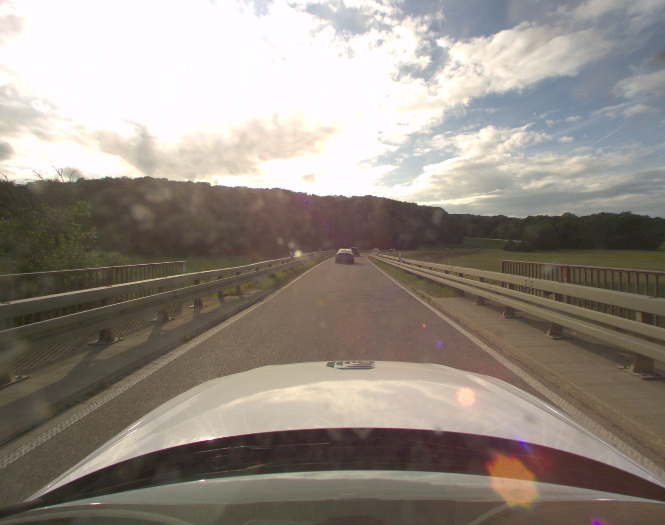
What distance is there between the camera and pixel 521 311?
5.75 meters

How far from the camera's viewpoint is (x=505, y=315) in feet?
18.2

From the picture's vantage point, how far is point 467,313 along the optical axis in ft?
19.1

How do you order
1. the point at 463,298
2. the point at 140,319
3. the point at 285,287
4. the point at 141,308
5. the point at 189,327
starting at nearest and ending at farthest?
the point at 141,308, the point at 189,327, the point at 140,319, the point at 463,298, the point at 285,287

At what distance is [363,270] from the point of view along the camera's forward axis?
18152mm

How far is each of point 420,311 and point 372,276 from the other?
808 cm

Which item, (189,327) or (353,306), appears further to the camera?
(353,306)

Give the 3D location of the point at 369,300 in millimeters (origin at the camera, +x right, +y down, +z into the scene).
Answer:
(1076, 1036, 8295)

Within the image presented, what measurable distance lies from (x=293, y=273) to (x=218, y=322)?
9.92 metres

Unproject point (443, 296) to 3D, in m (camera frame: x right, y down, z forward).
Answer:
(3.00, 0.89, 7.85)

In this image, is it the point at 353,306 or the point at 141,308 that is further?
the point at 353,306

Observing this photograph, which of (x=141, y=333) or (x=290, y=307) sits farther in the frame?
(x=290, y=307)

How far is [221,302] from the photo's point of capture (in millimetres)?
7476

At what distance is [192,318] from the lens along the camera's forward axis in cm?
595

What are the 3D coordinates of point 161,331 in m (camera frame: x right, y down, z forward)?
(-2.78, 1.11, 5.06)

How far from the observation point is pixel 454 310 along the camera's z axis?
630 cm

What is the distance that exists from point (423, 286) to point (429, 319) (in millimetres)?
4590

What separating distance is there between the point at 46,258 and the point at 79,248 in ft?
8.52

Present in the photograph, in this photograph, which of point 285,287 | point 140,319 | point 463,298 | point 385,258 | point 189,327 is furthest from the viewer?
point 385,258

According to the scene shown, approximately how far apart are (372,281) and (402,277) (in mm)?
2057

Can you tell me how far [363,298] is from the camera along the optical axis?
27.9 ft

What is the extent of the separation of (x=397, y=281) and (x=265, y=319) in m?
7.98

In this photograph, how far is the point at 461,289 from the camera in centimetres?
838
